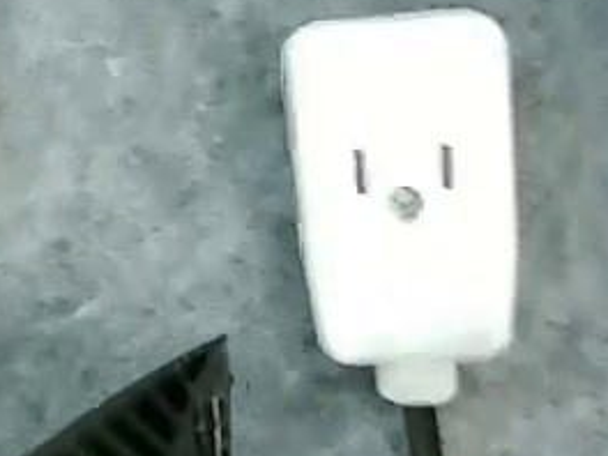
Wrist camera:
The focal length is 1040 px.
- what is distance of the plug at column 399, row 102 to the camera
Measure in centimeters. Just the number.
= 14.5
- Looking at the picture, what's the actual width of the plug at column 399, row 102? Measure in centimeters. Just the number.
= 3.1
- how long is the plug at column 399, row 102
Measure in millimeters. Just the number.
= 59
